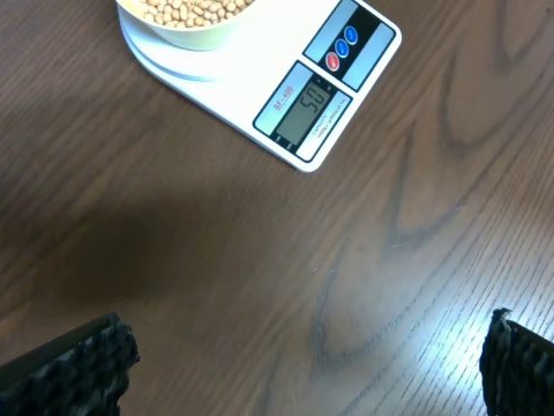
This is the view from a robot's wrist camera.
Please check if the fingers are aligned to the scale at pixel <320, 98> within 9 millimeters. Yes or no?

No.

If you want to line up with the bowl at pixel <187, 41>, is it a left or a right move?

Looks like left.

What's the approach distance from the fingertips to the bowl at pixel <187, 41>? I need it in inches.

Around 8.6 inches forward.

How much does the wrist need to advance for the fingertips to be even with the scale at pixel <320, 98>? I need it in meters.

Estimated 0.241 meters.

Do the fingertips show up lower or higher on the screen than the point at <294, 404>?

In the 2D image, the fingertips appear higher than the point at <294, 404>.

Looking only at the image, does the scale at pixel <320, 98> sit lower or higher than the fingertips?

The scale at pixel <320, 98> is higher in the image.

